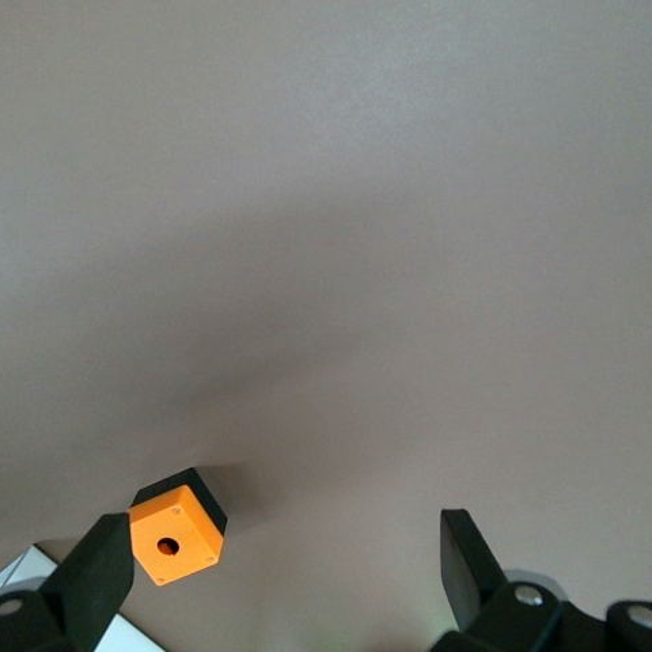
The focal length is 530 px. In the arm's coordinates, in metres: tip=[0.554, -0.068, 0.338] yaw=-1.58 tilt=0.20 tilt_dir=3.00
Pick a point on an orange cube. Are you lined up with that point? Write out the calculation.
Orange cube: at (174, 539)
Where the gripper would land: (314, 279)
Offset right in the picture ≈ -0.139 m
Offset up in the picture ≈ -0.241 m
Picture right, in the arm's axes = (cos(yaw), sin(yaw)) = (cos(-1.58), sin(-1.58)) = (-0.009, -1.000)
Picture up, in the arm's axes = (-sin(yaw), cos(yaw)) = (1.000, -0.009)
Move = offset right · picture right + offset up · picture up = -0.139 · (-0.009, -1.000) + (-0.241) · (1.000, -0.009) = (-0.240, 0.141) m
Target = tip + move = (0.554, -0.068) + (-0.240, 0.141) = (0.314, 0.073) m
Length of the move = √((-0.240)² + 0.141²) = 0.278 m
Lined up (within 0.02 m)? 0.278 ≥ 0.02, so no
